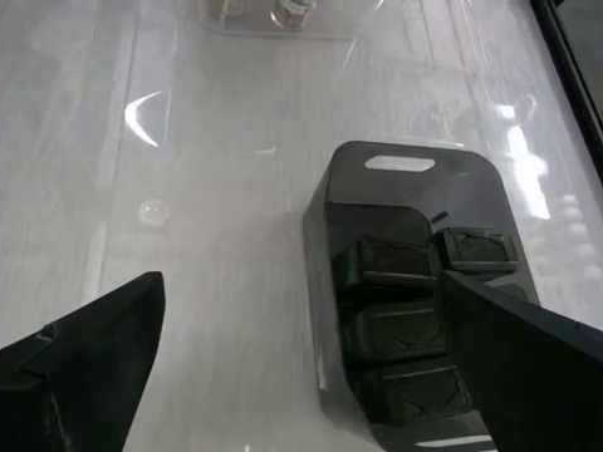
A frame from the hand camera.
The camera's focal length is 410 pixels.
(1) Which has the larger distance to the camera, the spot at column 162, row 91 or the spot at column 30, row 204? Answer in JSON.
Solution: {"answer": "spot at column 162, row 91"}
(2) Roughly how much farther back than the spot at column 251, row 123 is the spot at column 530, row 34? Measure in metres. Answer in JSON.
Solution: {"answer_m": 0.187}
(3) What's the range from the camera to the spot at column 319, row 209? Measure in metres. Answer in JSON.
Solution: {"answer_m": 0.305}
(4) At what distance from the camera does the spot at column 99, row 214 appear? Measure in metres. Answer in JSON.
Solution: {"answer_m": 0.292}
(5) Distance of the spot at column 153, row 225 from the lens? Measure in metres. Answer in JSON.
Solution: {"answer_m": 0.302}
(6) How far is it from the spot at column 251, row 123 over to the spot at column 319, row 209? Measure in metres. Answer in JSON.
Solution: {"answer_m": 0.115}
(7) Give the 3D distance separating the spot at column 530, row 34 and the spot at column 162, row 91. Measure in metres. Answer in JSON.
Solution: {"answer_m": 0.485}
